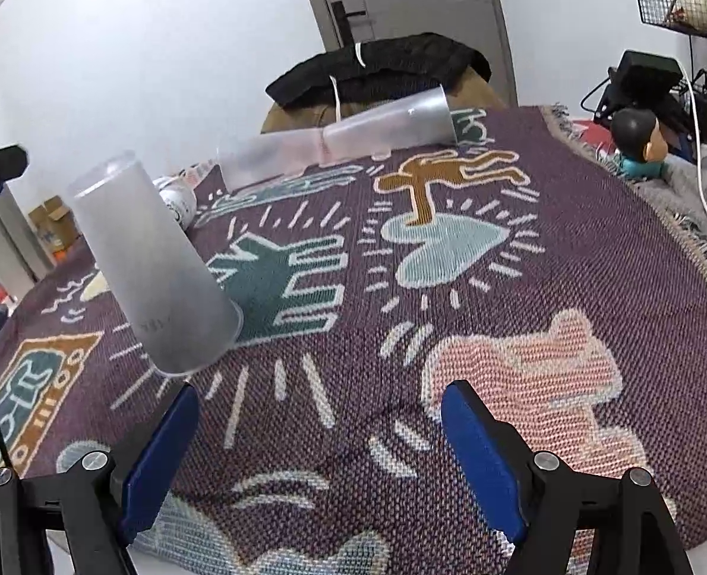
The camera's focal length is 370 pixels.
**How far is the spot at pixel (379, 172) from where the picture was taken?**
I'd estimate 17.8 in.

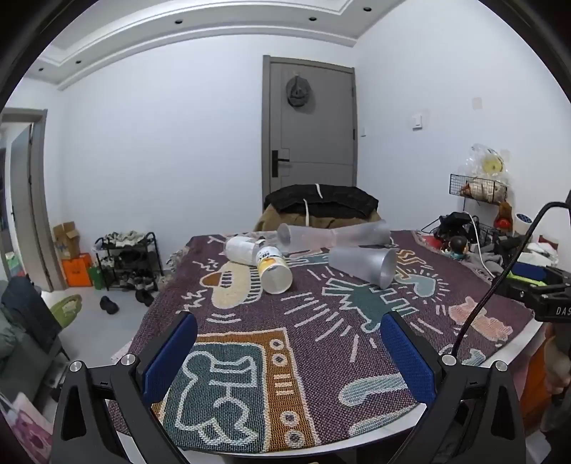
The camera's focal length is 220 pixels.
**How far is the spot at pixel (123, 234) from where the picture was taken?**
I'd estimate 62.8 in.

